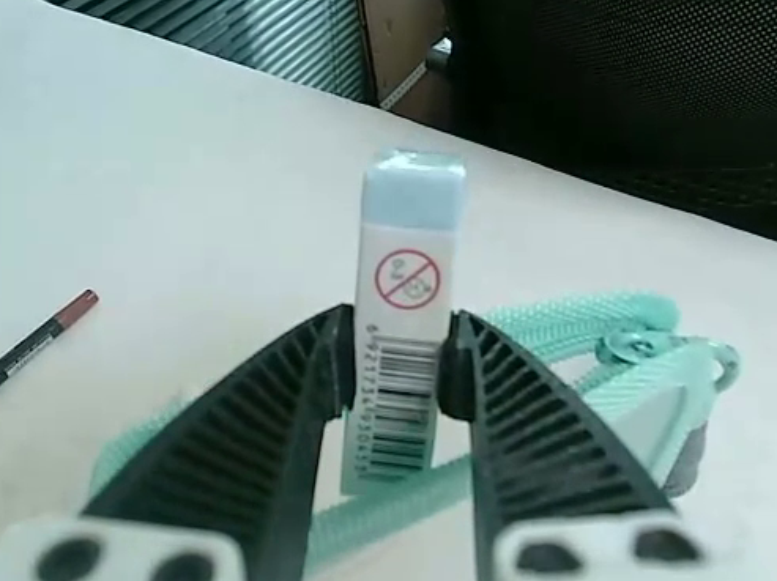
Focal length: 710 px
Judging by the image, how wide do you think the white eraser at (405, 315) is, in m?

0.017 m

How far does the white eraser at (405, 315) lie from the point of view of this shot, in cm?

13.2 cm

